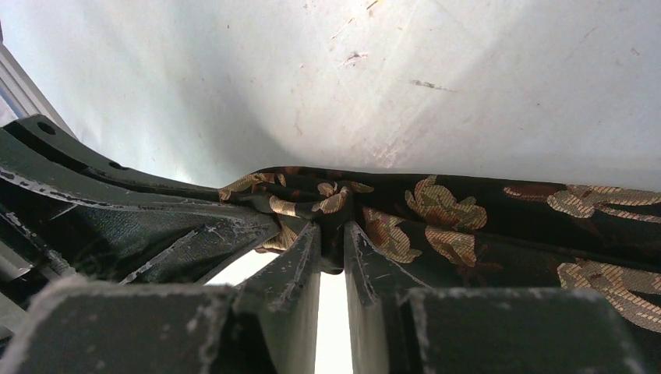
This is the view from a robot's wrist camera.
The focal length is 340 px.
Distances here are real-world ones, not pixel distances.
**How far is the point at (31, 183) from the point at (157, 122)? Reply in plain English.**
The distance from the point at (31, 183) to the point at (157, 122) is 119 mm.

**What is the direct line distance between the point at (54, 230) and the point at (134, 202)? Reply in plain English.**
The distance from the point at (54, 230) to the point at (134, 202) is 31 mm.

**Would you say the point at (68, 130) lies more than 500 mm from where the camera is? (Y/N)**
N

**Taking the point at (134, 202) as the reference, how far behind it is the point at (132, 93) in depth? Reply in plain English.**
From the viewpoint, the point at (132, 93) is farther than the point at (134, 202) by approximately 93 mm.

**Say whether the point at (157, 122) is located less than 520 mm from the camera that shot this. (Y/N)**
Y

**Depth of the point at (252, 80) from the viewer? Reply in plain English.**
The distance from the camera to the point at (252, 80) is 168 mm.

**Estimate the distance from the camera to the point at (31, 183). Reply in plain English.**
In camera coordinates, the point at (31, 183) has a depth of 122 mm.

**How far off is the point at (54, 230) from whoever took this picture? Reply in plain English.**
The camera sees the point at (54, 230) at a depth of 134 mm.

